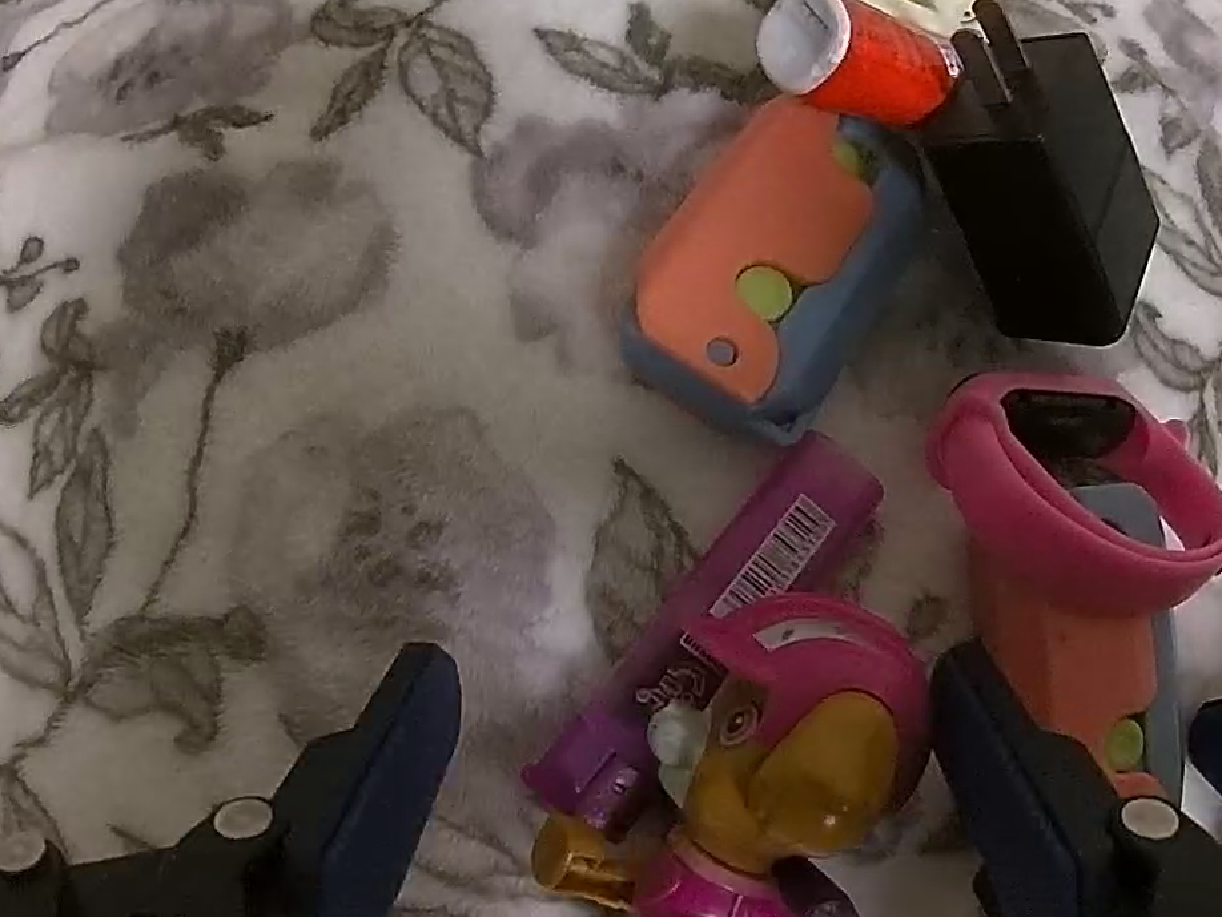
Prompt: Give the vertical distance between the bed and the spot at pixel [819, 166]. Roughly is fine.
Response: Measured up from the bed, the spot at pixel [819, 166] is at 2cm.

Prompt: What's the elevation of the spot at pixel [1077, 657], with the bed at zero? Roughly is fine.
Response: Relative to the bed, the height of the spot at pixel [1077, 657] is 2cm.

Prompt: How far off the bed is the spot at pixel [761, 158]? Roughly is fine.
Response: The spot at pixel [761, 158] is 2cm above the bed.

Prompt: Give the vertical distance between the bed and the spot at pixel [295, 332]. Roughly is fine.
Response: Relative to the bed, the height of the spot at pixel [295, 332] is 0cm.

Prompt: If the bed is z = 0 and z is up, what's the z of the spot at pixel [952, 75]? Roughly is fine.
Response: Measured up from the bed, the spot at pixel [952, 75] is at 3cm.

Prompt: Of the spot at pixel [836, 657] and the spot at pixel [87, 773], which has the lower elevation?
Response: Of the spot at pixel [836, 657] and the spot at pixel [87, 773], the spot at pixel [87, 773] is lower.

